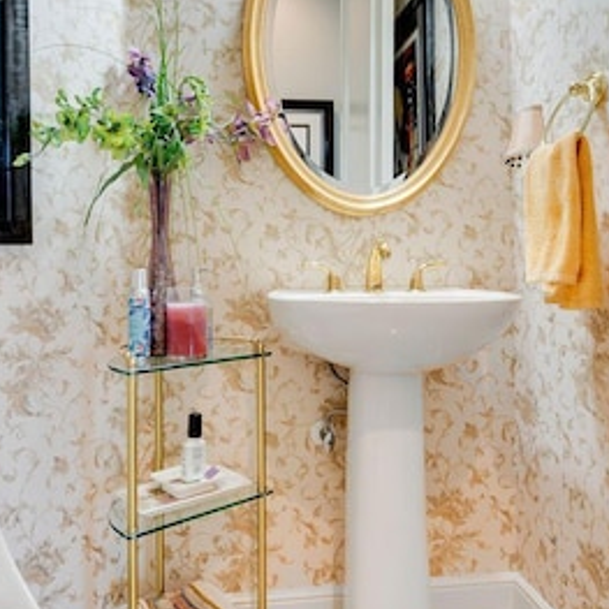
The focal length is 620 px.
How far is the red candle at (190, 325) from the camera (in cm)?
130.2
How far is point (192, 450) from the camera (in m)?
1.340
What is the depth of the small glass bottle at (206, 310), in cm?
133.9
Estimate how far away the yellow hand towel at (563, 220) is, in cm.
121.4
